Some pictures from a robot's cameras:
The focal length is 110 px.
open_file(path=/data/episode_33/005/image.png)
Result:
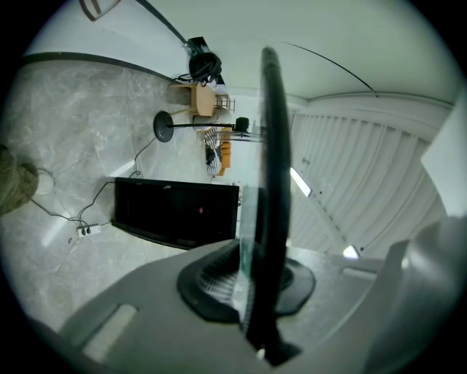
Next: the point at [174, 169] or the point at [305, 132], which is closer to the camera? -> point at [174, 169]
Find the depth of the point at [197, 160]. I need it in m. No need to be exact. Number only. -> 2.5
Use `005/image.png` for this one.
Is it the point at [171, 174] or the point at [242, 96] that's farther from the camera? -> point at [242, 96]
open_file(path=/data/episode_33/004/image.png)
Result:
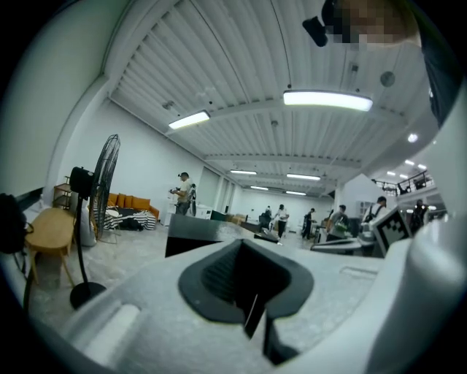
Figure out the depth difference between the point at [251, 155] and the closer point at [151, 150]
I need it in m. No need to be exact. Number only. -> 1.0
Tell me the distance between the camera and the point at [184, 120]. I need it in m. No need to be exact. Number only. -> 1.9
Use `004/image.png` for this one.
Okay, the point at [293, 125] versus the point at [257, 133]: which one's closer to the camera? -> point at [293, 125]
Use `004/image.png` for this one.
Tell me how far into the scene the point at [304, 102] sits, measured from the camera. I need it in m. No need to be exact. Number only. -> 1.1
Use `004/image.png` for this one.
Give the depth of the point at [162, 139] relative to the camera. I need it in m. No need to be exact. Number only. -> 2.8
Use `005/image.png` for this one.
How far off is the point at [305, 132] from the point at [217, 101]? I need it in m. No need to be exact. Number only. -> 2.5
